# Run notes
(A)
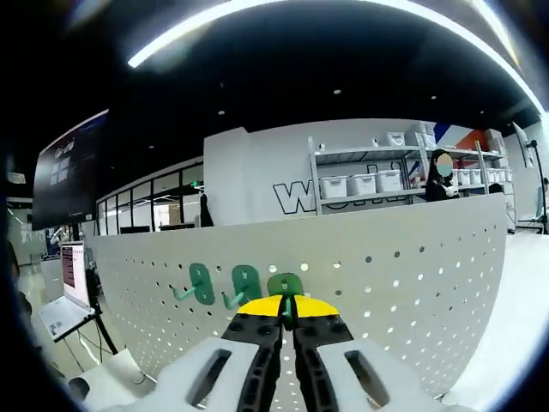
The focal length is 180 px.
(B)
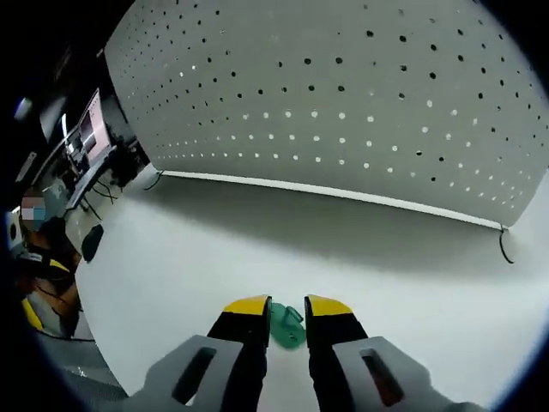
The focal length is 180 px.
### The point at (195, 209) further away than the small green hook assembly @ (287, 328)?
Yes

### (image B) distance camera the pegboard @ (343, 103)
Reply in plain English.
5 in.

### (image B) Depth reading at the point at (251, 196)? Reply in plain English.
About 10 in from the camera.

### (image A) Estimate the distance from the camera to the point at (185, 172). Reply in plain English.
Close to 140 in.

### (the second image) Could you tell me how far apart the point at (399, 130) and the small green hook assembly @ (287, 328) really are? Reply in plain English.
Roughly 8 in.

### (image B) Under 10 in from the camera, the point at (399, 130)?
Yes

